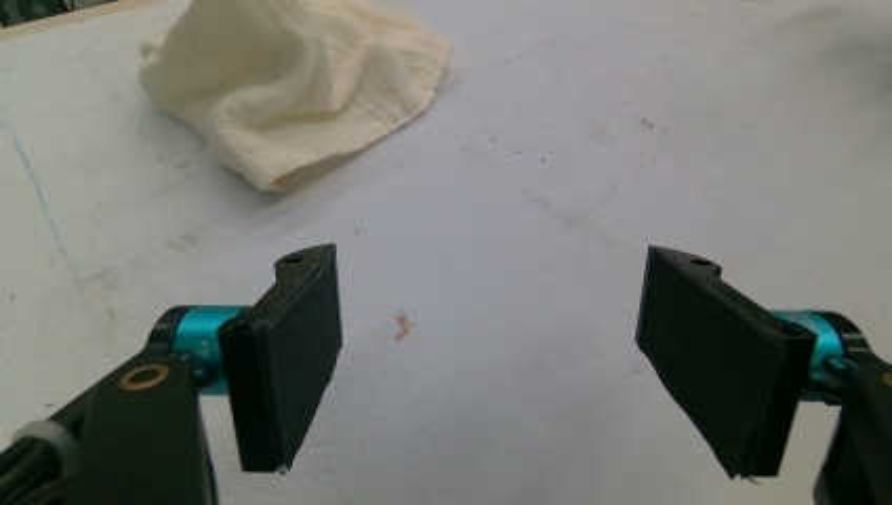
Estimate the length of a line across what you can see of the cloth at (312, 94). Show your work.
Actual size ≈ 15.7 cm
Edges: (148, 94), (434, 94)
Apparent size = 434 - 148 = 286 px
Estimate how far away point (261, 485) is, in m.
0.14
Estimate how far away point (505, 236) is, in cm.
20.7
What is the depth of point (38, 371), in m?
0.16
